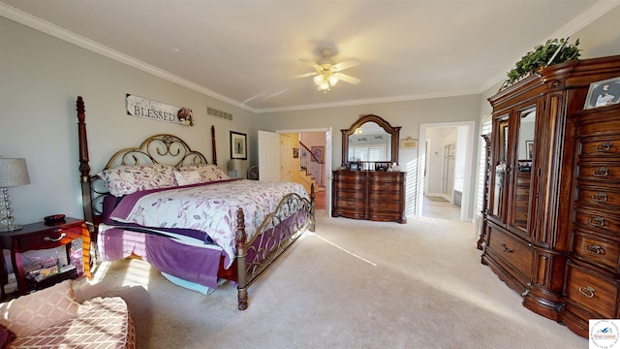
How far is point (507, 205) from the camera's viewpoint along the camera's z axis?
235 cm

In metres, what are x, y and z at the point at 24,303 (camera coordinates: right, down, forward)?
(-1.71, 0.78, 1.30)

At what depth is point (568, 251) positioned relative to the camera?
179cm

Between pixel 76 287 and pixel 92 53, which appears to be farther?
pixel 92 53

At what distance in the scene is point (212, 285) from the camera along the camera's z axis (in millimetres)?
2014

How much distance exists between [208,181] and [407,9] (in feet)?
11.6

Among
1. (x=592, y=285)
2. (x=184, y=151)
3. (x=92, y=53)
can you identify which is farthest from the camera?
(x=184, y=151)

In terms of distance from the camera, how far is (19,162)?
1970 mm

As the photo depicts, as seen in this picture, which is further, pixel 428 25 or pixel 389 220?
pixel 389 220

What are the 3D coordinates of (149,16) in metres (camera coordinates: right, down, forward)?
(-1.57, -1.54, 2.13)

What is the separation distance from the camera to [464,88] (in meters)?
4.27

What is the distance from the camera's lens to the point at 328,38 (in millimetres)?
2434

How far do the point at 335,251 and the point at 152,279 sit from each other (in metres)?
2.24

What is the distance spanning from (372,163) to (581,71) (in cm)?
348

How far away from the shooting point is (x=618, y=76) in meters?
1.59

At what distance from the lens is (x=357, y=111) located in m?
5.10

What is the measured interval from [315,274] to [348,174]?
8.85 feet

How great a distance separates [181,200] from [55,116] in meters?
1.74

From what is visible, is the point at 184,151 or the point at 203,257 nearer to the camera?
the point at 203,257

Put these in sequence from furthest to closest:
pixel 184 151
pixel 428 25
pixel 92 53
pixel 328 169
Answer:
pixel 328 169, pixel 184 151, pixel 92 53, pixel 428 25

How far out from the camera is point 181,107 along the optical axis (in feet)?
12.7

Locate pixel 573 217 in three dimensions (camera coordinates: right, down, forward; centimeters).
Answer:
(214, 35, 176)

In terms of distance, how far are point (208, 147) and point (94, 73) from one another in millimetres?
2008
